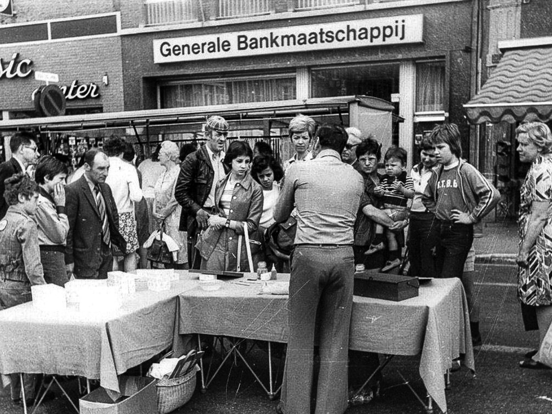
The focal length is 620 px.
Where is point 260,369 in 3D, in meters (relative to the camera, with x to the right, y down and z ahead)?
(-0.13, 1.31, 4.98)

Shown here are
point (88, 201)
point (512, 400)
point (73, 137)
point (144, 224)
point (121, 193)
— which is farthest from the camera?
point (73, 137)

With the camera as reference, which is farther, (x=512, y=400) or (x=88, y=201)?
(x=88, y=201)

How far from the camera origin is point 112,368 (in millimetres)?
3597

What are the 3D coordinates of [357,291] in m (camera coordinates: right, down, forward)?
(0.53, 0.55, 4.01)

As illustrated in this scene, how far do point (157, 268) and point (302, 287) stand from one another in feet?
12.2

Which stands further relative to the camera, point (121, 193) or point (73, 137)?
point (73, 137)

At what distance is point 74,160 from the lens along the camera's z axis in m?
11.4

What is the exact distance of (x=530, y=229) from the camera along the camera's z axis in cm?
476

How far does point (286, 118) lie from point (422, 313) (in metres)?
6.34

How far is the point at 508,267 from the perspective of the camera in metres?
9.60

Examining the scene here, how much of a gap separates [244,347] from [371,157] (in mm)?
2050

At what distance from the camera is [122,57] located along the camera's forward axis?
575 inches

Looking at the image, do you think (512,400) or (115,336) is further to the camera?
(512,400)

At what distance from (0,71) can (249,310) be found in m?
14.1

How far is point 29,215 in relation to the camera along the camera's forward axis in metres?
4.56

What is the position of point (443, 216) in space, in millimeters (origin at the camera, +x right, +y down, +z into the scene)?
(1375, 78, 5067)

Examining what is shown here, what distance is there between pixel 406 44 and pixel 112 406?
1021 centimetres

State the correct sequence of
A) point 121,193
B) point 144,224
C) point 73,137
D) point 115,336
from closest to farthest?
point 115,336, point 121,193, point 144,224, point 73,137

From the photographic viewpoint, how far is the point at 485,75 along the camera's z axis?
38.5 feet

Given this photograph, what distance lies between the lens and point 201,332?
13.8 ft

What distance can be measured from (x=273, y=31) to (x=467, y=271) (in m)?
9.14

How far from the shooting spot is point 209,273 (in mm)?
4862
